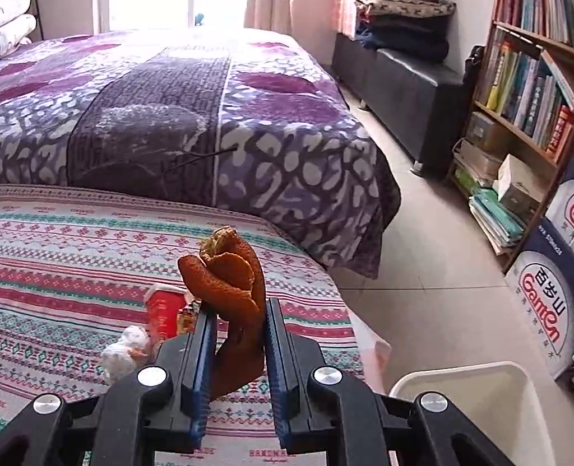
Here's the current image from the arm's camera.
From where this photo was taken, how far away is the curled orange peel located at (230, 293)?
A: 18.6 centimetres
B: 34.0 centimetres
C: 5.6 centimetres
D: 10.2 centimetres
D
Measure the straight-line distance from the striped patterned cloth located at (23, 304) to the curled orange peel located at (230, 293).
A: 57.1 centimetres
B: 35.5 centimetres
B
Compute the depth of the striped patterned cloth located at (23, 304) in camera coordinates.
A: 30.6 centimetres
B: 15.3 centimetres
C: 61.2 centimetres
A
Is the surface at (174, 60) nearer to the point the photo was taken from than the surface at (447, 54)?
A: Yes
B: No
A
